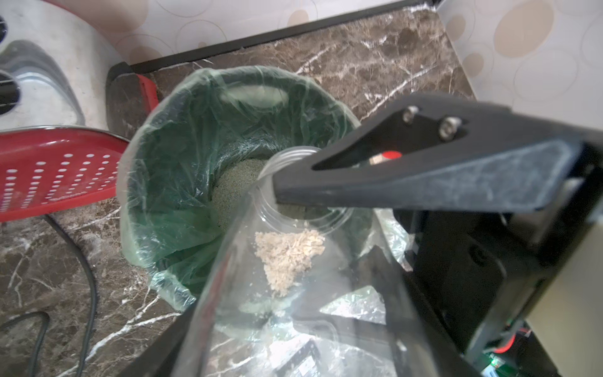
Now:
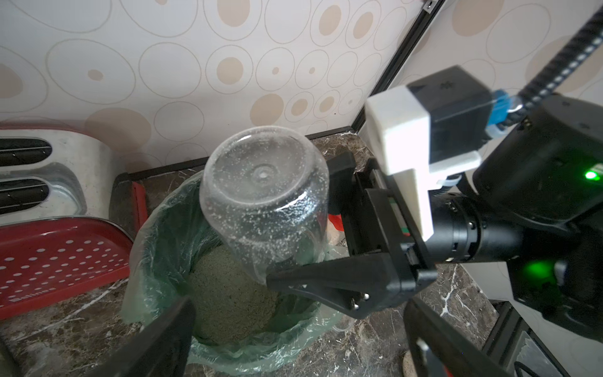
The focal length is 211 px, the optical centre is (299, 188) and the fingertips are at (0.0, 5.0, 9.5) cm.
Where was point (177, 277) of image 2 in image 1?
[193, 202]
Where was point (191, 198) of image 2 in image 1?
[189, 115]
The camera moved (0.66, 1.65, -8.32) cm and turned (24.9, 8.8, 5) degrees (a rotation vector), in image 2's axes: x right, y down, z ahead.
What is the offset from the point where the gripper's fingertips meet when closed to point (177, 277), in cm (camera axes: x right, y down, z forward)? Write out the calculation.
Match in image 1: (193, 202)
Lens distortion: small, but non-square pixels can throw off triangulation
Depth by eye ~ 28.1 cm
Right of the camera ~ -16.2 cm
Down from the camera ~ 11.1 cm
Offset = (right, down, depth) - fingertips = (-16.2, 11.1, 28.1) - (0.0, 5.0, 9.5) = (-16.2, 6.1, 18.6) cm
Would the fingertips close on that exact spot? no
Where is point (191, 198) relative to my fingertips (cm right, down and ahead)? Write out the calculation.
Match in image 1: (189, 115)
Lens distortion: small
With the camera's turn undone = (189, 115) rotated by (-24.9, -8.8, -5) degrees = (147, 219)
Shift in x = 147 - 191 = -44 px
Pixels from centre = 147 - 299 = -152 px
Depth = (focal length * move right - pixels from centre * move ahead) / shift = (211 * 0.66 - (-152) * (-8.32)) / (-44) = (139.26 - 1264.64) / (-44) = -1125.38 / (-44) = 25.6 cm
Right of the camera = (x - centre x) * depth / focal length = (191 - 299) * 25.6 / 211 = -13.1 cm
Down from the camera = (y - centre y) * depth / focal length = (198 - 188) * 25.6 / 211 = 1.2 cm
Offset = (right, down, depth) - fingertips = (-13.1, 1.2, 25.6) - (0.0, 5.0, 9.5) = (-13.1, -3.8, 16.1) cm
Would the fingertips close on that exact spot? no
